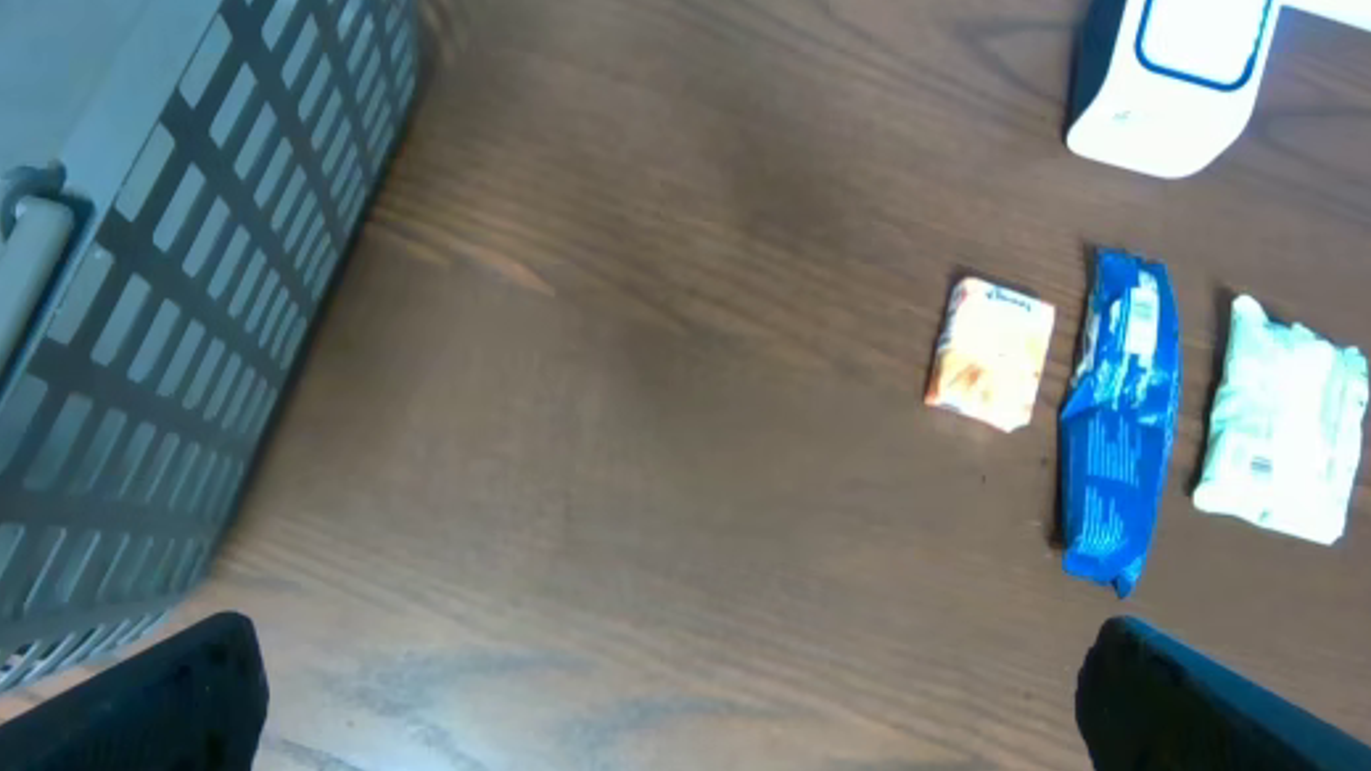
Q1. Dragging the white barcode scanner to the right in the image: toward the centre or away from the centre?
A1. Away from the centre

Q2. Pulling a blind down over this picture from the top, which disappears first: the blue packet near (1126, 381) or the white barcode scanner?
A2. The white barcode scanner

